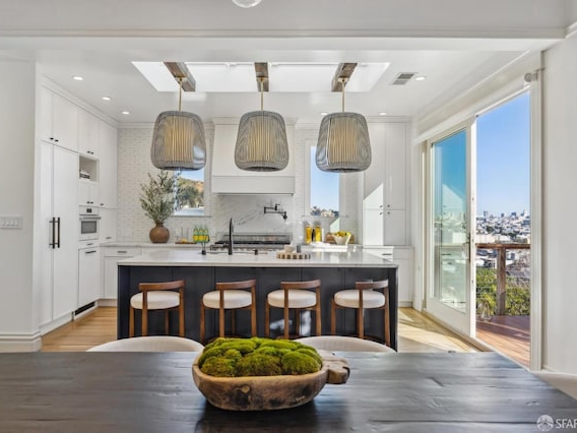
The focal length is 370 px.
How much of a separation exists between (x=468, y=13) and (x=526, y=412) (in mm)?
2606

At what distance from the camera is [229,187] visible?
5.39 meters

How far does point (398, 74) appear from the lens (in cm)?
381

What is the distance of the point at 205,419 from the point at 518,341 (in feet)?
12.0

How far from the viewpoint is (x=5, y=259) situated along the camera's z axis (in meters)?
3.49

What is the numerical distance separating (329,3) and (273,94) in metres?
1.82

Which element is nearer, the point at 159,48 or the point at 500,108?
the point at 159,48

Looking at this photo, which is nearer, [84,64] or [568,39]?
[568,39]

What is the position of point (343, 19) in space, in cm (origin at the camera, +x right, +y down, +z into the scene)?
(39, -138, 262)

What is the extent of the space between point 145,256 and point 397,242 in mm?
3575

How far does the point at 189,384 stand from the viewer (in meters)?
1.15

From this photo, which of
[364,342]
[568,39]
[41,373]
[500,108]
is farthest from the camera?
[500,108]

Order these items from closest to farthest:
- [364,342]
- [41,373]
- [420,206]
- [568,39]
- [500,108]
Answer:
[41,373], [364,342], [568,39], [500,108], [420,206]

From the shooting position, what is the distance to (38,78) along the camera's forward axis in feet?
11.7

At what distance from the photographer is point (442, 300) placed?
15.1 feet

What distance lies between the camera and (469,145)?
391 centimetres

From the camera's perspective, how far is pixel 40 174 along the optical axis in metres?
3.68

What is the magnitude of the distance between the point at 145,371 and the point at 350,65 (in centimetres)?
307

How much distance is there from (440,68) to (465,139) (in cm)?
82

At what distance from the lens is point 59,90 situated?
13.5 feet

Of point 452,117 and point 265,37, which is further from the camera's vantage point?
point 452,117

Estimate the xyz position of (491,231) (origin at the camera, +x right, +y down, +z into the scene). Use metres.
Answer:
(1.98, 0.14, 3.68)

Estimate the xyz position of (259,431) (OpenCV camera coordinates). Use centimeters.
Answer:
(-7, 51, 88)
